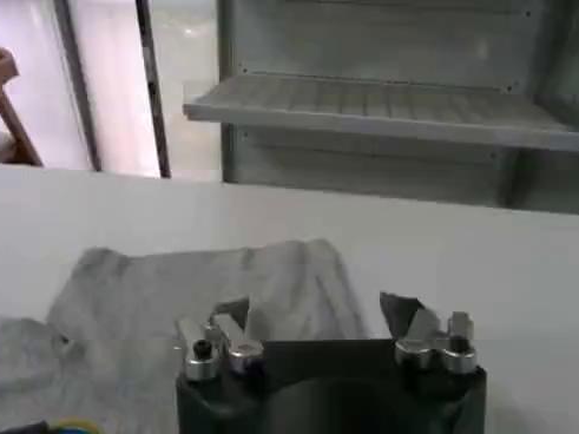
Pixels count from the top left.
1. Using depth, how far is pixel (396, 89) from pixel (276, 89)?
33.3cm
2. Looking at this photo, is pixel (574, 365) farther from the camera than pixel (520, 47)? Yes or no?
no
3. Given 50cm, is pixel (396, 89) nearer the camera than that? Yes or no?
no
4. Give the depth of pixel (465, 293) relative to the camera.
25.2cm
